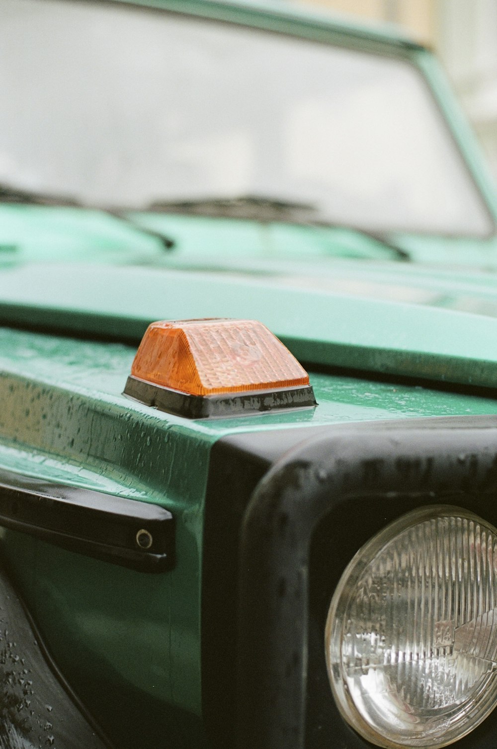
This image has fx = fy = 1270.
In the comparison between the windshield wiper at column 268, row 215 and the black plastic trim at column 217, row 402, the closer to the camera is the black plastic trim.
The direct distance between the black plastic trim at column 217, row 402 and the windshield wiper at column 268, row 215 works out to 85 cm.
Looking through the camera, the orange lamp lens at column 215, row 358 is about 102 cm away.
